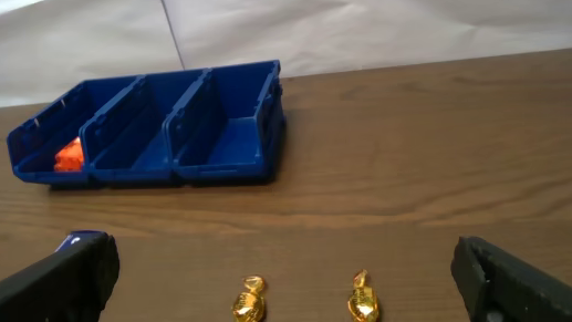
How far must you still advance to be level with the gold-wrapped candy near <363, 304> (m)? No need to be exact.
0.08 metres.
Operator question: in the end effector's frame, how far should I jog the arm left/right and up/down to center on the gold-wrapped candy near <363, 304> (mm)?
Right by 48 millimetres, down by 145 millimetres.
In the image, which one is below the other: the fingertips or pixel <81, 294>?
Pixel <81, 294>.
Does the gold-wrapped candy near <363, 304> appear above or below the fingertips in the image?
Below.
